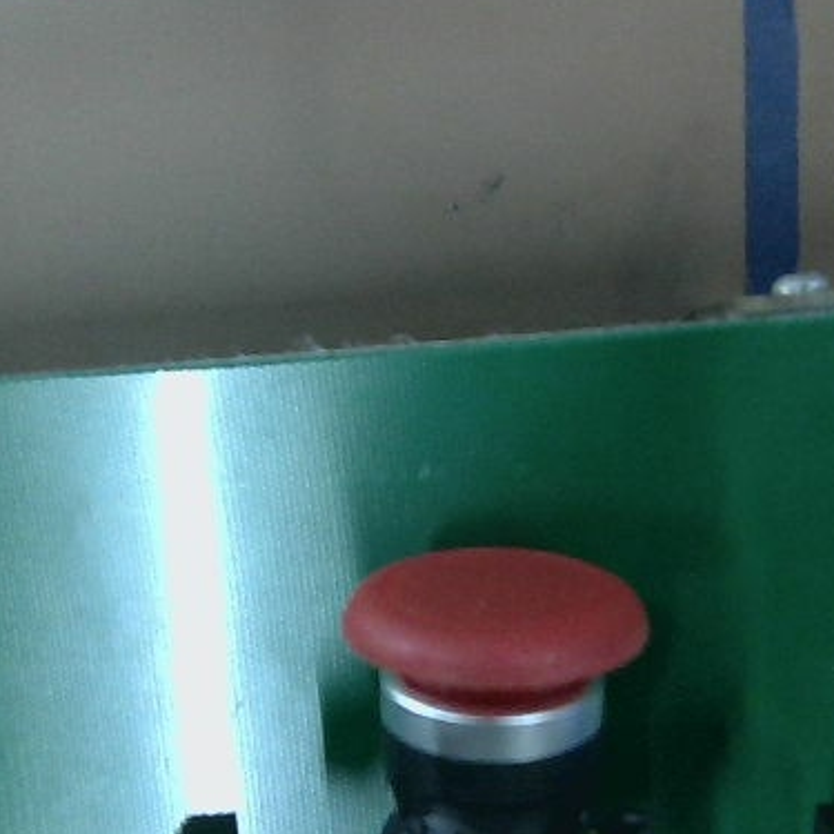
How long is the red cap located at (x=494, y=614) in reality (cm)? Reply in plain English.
Physically, the red cap located at (x=494, y=614) is about 4.1cm in length.
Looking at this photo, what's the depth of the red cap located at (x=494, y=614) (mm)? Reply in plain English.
The camera sees the red cap located at (x=494, y=614) at a depth of 135mm.
